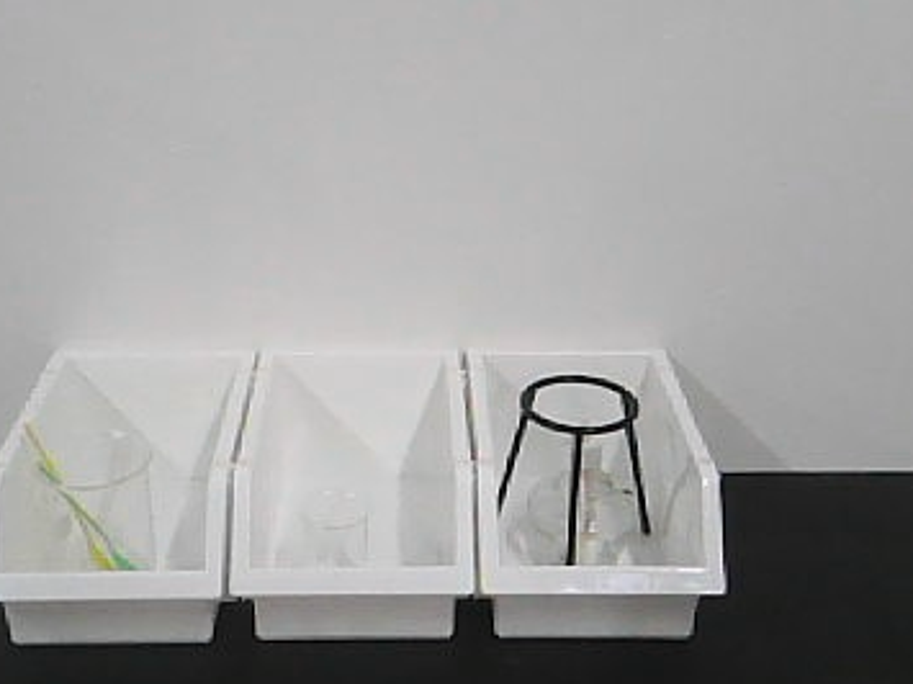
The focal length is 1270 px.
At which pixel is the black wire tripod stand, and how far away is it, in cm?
(579, 402), 98.3 cm
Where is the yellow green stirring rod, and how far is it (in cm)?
(104, 543), 90.6 cm
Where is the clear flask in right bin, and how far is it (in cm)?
(577, 513), 89.6 cm
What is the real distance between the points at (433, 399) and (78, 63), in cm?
35.9
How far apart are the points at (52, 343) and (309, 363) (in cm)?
19.8
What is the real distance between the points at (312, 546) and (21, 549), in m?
0.202
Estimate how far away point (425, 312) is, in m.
0.969
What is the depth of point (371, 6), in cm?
87.4
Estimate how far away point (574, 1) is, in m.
0.875
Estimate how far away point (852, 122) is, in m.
0.915
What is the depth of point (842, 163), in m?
0.929
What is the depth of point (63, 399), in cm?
94.5
